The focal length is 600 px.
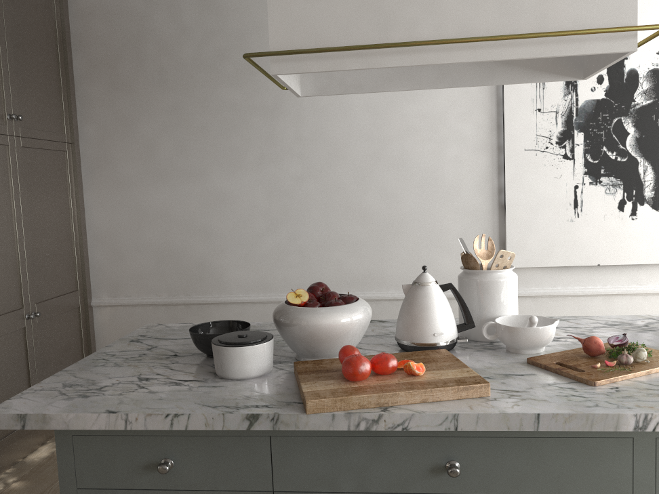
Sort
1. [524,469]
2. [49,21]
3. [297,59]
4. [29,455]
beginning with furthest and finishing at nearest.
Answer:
1. [49,21]
2. [29,455]
3. [297,59]
4. [524,469]

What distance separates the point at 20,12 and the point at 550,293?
2.93 meters

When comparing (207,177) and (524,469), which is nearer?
(524,469)

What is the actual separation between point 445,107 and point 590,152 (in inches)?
29.2

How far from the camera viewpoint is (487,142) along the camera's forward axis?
3.04 m

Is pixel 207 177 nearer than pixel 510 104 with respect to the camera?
No

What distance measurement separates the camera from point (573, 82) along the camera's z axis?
2.92 meters

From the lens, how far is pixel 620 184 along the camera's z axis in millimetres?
2941

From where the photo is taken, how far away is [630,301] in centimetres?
303

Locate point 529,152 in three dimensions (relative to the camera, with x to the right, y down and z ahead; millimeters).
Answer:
(992, -471, 2976)

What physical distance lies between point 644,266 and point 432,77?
180cm

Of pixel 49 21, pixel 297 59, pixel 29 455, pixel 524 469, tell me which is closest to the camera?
pixel 524 469

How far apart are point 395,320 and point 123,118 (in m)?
2.02

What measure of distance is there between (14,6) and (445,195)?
2.26m

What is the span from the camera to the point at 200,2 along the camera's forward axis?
3135 millimetres

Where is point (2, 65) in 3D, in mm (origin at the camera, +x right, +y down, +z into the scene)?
(-1466, -815, 2704)

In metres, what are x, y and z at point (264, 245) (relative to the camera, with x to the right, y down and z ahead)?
(-0.35, -0.01, 3.23)

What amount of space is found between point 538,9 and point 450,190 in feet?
5.43

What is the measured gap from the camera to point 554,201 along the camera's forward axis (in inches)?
118

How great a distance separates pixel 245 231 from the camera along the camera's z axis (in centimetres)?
323

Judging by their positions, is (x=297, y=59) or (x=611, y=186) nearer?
(x=297, y=59)

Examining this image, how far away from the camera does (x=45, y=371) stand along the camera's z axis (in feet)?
9.74

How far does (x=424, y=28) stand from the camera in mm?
1492
